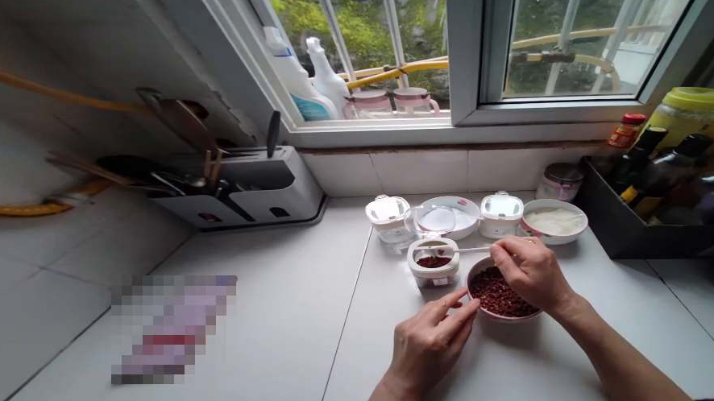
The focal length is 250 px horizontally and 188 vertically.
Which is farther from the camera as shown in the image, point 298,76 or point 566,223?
point 298,76

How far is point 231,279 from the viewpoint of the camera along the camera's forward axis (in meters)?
0.52

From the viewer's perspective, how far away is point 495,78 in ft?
1.35

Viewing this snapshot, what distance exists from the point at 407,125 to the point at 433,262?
353mm

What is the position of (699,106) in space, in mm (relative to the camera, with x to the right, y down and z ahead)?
(482, -191, 219)

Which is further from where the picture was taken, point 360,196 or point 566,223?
point 360,196

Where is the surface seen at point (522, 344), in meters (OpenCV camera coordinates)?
(0.201, 0.251, 0.270)

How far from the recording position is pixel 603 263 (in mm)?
314

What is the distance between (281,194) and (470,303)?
0.41m

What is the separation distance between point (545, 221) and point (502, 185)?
0.17 metres

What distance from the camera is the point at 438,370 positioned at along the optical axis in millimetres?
248

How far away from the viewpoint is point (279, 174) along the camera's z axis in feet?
1.74

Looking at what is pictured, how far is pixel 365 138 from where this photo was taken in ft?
1.74

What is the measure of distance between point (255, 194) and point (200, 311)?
0.25m

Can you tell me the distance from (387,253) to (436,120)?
35.7cm

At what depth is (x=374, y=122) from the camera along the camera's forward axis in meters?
0.54

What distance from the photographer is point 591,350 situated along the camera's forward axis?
0.19 m

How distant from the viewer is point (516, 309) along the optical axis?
0.28 m

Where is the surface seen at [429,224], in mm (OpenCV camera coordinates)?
(126, 58, 450)

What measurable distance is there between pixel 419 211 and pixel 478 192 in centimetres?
17.2
